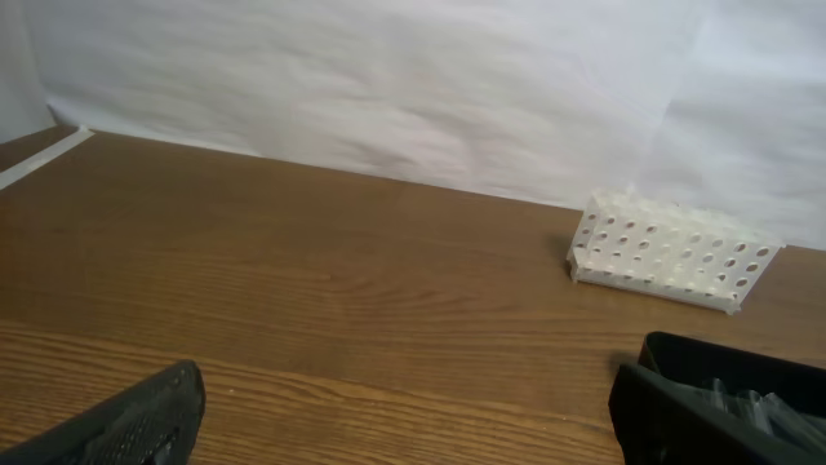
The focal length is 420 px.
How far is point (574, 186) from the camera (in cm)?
61.5
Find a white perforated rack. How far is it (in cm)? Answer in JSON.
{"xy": [669, 251], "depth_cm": 45.1}
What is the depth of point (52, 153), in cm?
55.0
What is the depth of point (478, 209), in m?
0.59
